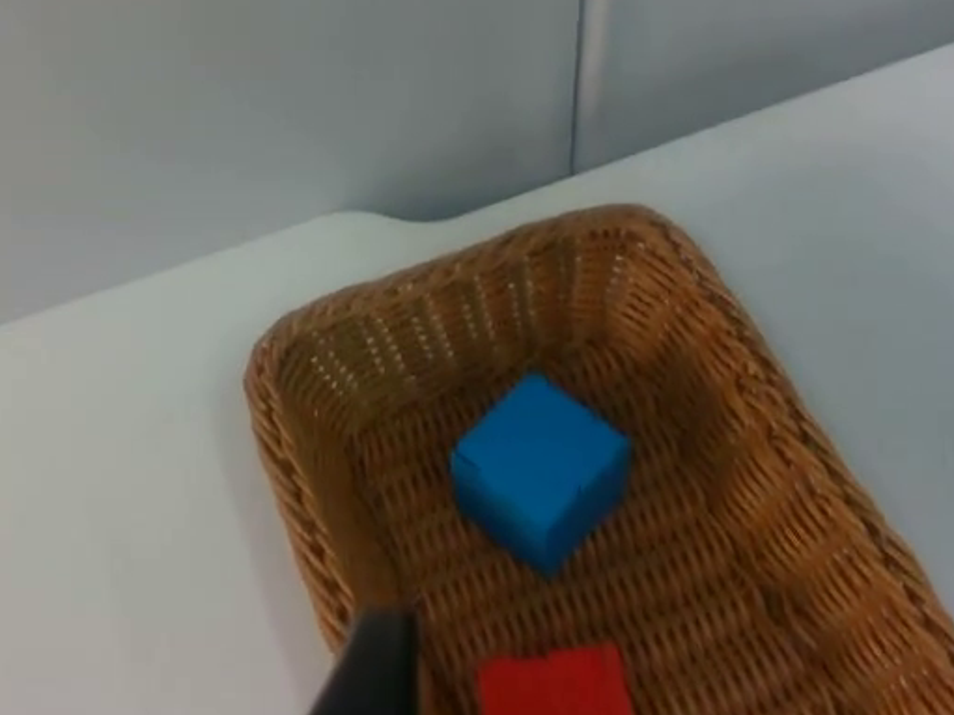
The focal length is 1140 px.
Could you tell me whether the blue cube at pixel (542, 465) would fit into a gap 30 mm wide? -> no
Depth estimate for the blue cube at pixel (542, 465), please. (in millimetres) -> 433 mm
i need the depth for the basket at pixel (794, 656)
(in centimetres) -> 43.8 cm
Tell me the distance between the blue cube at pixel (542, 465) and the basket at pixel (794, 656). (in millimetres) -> 120 mm
